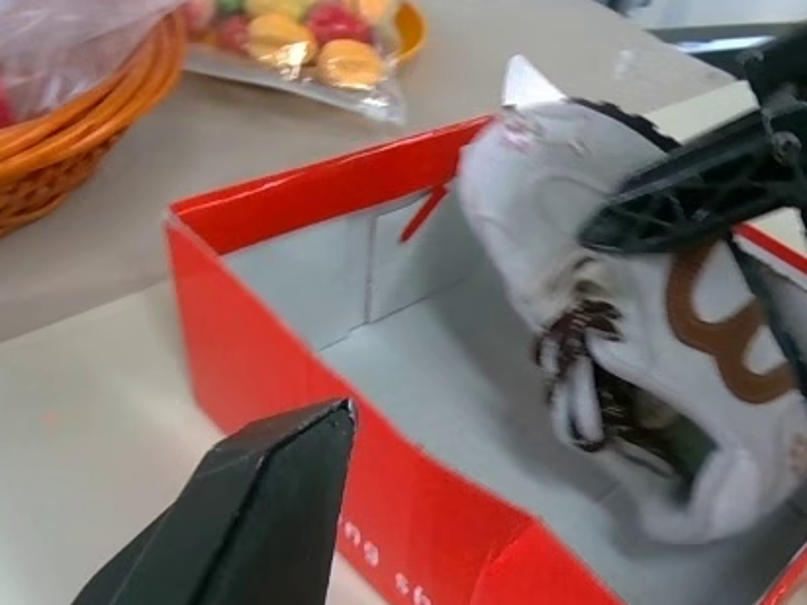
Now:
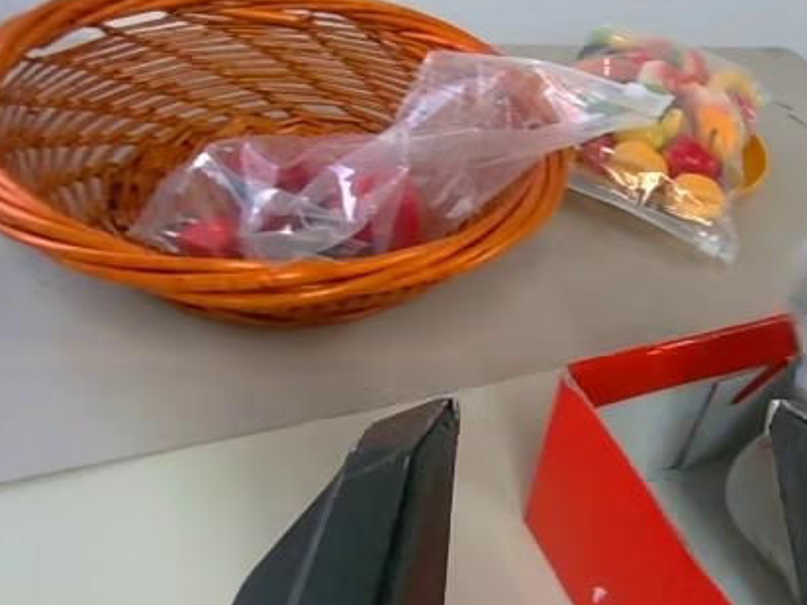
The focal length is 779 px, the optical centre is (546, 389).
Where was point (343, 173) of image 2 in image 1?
out of view
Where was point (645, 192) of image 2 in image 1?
[294, 67]
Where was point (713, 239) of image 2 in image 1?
[380, 104]
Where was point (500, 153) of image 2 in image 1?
[93, 26]
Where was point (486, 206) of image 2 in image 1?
[94, 89]
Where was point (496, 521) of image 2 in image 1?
[172, 413]
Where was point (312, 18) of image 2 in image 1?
out of view
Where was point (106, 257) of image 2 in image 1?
out of view
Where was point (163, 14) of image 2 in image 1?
out of view
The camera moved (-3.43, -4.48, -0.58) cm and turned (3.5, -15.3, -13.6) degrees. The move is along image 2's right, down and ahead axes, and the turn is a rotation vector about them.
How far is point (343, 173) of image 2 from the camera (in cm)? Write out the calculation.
In image 1: out of view, so can't triangulate
Depth by eye: about 31.0 cm
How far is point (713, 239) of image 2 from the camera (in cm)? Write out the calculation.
In image 1: (380, 104)
Lens distortion: small
With the camera's turn undone = (380, 104) rotated by (-3.5, 15.3, 13.6) degrees = (654, 153)
Disparity in y = 153 - 239 = -86 px
Pixels from centre = 153 - 389 = -236 px
Depth = (focal length * move down - pixels from centre * move ahead) / disparity = (779 * (-4.48) - (-236) * (-0.58)) / (-86) = (-3489.92 - 136.88) / (-86) = -3626.8 / (-86) = 42.2 cm
